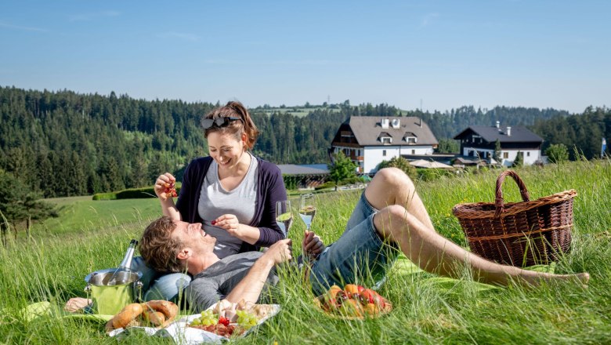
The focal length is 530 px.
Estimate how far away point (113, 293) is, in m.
2.766
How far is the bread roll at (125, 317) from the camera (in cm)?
239.5
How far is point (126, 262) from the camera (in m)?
2.820
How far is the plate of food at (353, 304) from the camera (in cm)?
212.1
